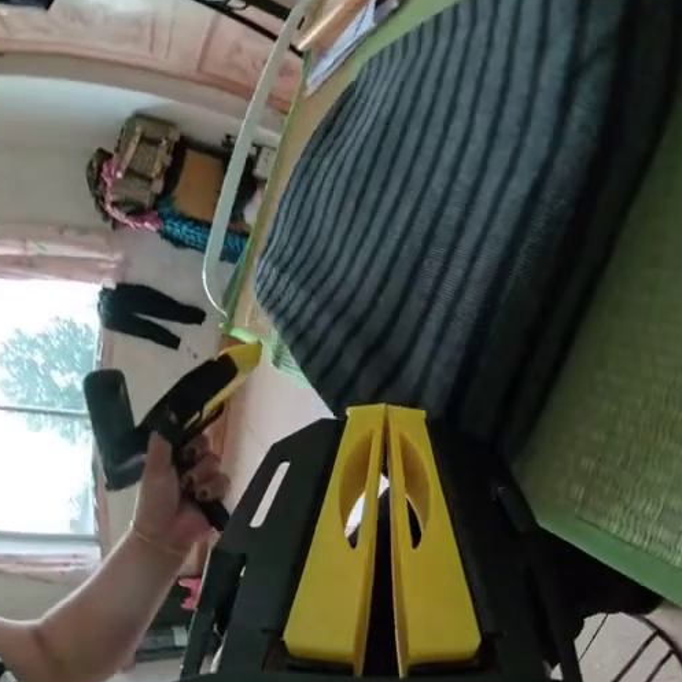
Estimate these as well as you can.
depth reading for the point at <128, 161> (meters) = 2.12
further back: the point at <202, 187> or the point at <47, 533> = point at <47, 533>
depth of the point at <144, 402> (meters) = 3.17
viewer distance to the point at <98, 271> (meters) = 2.90
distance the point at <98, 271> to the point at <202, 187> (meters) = 1.18
